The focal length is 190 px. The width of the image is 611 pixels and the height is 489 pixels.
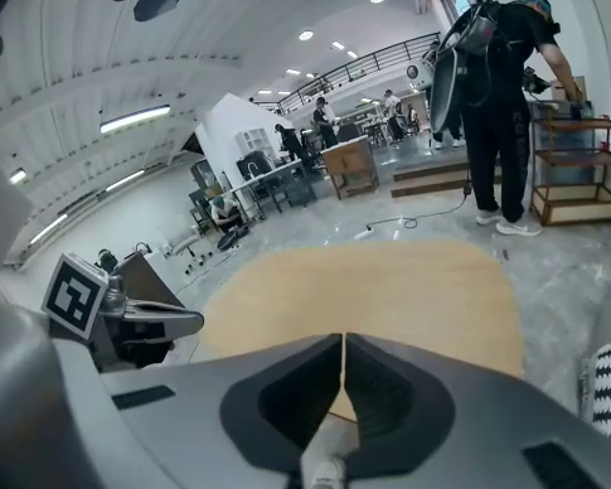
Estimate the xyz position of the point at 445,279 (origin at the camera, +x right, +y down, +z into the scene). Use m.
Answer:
(0.303, 0.079, 0.346)

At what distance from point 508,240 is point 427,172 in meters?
1.42

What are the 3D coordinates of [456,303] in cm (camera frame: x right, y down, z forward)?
(28.6, 11.7, 28.8)

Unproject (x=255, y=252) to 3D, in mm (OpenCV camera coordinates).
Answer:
(-622, 101, 2371)

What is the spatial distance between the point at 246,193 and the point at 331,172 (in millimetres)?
2415

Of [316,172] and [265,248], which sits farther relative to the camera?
[316,172]

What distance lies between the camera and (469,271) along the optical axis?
0.33m

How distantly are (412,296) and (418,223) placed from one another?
48.27 inches

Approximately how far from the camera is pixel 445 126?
0.69 m

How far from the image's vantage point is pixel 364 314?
0.38 m

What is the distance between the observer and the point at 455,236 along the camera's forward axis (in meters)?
1.02

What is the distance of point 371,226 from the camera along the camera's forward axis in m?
1.66

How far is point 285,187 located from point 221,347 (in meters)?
3.36

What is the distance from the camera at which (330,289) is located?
0.51m

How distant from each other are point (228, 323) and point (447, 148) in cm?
318.0

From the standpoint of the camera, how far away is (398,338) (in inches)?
11.73

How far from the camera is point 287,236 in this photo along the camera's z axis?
2.35 meters

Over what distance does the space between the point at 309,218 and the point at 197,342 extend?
1.89 meters

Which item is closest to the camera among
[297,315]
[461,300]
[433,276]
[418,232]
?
[461,300]

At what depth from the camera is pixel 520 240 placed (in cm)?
69.2

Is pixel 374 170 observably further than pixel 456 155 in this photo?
Yes

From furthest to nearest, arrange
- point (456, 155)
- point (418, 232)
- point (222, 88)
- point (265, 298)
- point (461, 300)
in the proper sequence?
point (222, 88), point (456, 155), point (418, 232), point (265, 298), point (461, 300)
